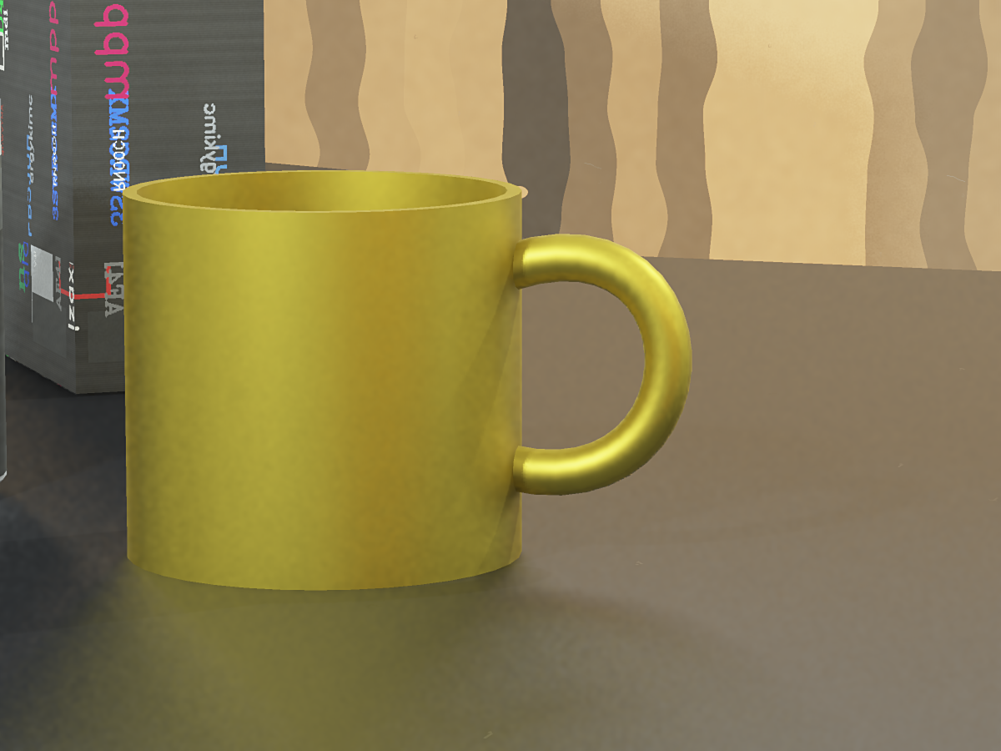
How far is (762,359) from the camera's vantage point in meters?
1.191

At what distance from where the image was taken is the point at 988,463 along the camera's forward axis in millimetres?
1021

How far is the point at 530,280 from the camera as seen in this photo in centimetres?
89.2

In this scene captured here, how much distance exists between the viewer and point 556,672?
0.795 meters

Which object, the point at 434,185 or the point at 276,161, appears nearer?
the point at 434,185

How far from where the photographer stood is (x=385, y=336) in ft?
2.838

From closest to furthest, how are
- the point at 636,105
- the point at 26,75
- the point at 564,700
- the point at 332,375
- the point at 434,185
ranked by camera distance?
1. the point at 564,700
2. the point at 332,375
3. the point at 434,185
4. the point at 26,75
5. the point at 636,105

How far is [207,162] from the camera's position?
1.127 meters

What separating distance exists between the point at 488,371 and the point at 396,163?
932mm

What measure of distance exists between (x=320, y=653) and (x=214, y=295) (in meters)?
0.092

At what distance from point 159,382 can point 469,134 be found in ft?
3.033

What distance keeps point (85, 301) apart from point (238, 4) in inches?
3.46

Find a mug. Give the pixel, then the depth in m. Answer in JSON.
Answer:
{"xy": [354, 376], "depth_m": 0.865}

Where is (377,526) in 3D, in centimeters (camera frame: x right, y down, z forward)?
(-2.5, 3.1, 87.0)

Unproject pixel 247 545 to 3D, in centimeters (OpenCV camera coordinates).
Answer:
(-5.2, 3.5, 87.1)

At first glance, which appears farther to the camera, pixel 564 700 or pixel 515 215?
pixel 515 215

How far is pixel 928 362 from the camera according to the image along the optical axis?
3.885 ft

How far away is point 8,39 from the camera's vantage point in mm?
1172
